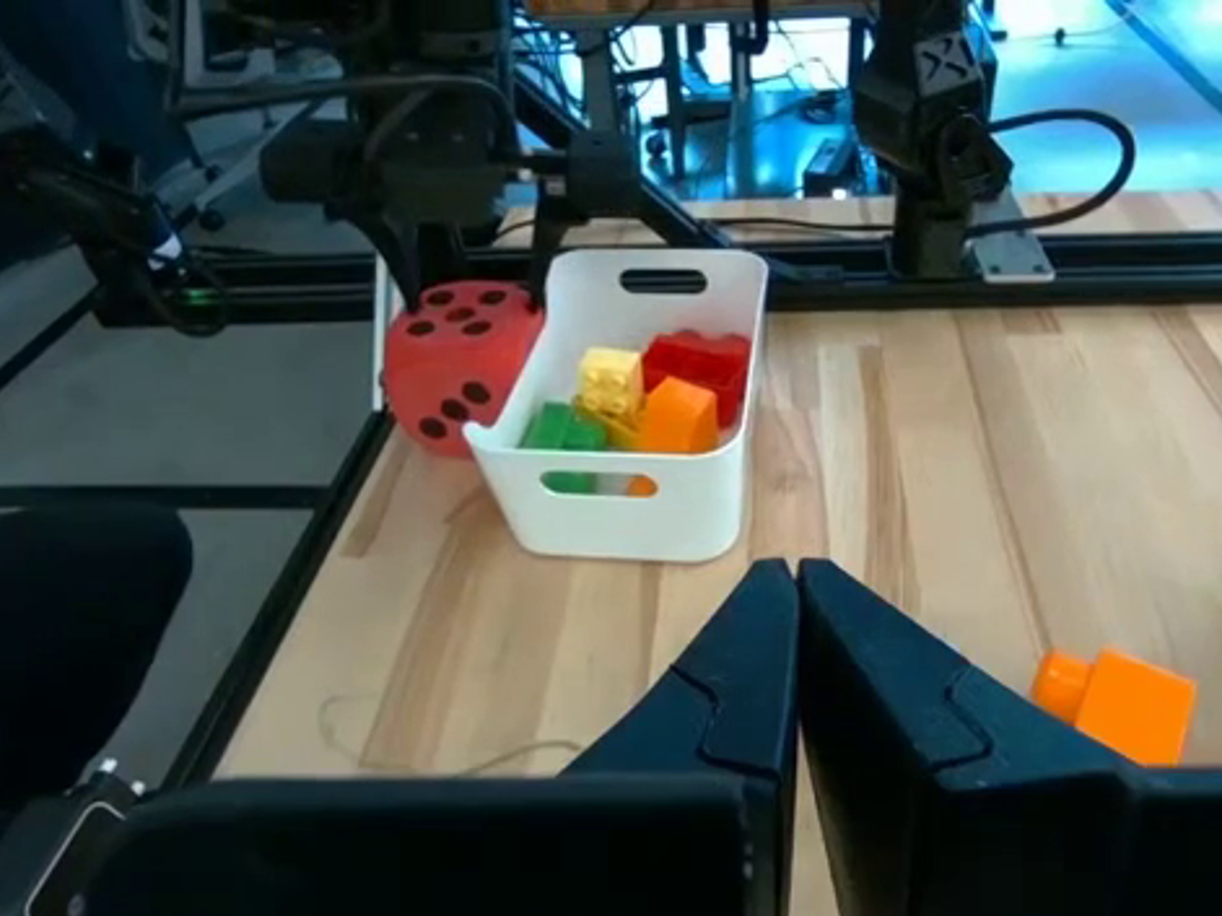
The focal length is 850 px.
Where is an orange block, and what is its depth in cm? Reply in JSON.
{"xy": [1122, 699], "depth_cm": 33.5}
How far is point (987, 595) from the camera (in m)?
0.417
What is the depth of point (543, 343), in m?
0.507
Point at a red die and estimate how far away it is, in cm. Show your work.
Location: (457, 341)
Edge pixels: (413, 433), (487, 285)
Size in the image = sqrt((487 - 413)^2 + (433 - 285)^2) = 165 px
Actual size ≈ 9.9 cm
Depth = focal length * actual size / size in the image = 850 * 9.9 / 165 = 51.0 cm
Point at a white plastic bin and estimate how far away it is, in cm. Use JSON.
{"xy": [675, 522], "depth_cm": 41.8}
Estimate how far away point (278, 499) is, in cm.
170.6
